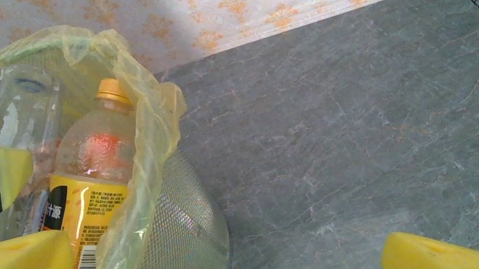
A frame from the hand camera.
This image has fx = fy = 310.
gripper tip distance to the orange juice bottle: 16 cm
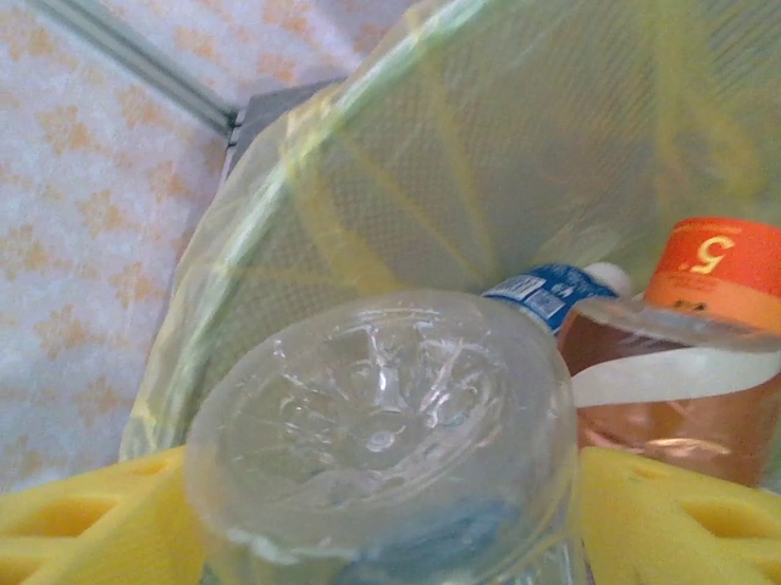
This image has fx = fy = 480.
gripper tip distance to the yellow bag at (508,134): 11 cm
